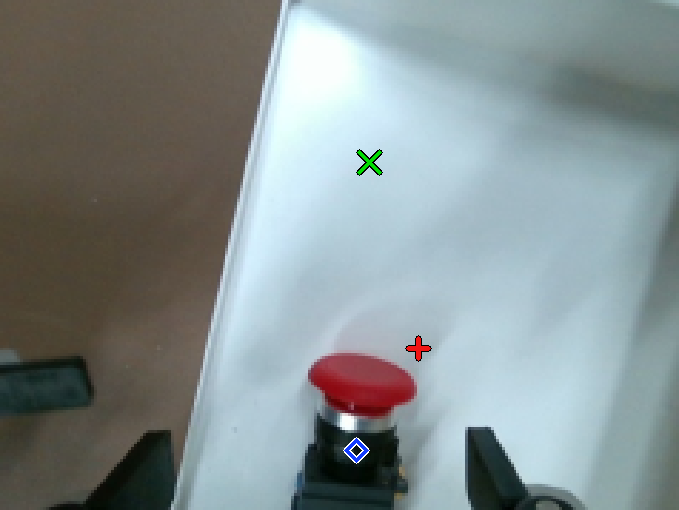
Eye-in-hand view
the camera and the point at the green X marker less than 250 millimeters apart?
Yes.
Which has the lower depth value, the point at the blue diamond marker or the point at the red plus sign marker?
The point at the blue diamond marker.
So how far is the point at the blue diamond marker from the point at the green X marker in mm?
104 millimeters.
